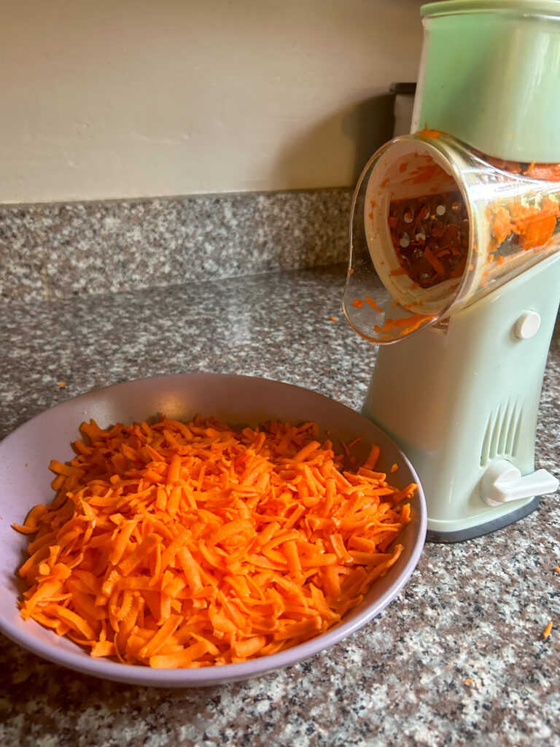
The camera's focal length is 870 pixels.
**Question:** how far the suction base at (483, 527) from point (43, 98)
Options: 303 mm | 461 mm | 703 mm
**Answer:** 461 mm

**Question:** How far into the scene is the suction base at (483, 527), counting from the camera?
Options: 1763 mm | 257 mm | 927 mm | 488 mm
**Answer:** 488 mm

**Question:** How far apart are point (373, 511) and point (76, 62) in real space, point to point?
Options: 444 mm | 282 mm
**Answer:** 444 mm

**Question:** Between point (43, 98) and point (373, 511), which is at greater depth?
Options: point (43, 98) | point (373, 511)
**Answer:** point (43, 98)

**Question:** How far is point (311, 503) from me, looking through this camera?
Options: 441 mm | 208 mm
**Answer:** 441 mm

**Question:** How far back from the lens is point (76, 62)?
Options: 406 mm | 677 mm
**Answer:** 677 mm

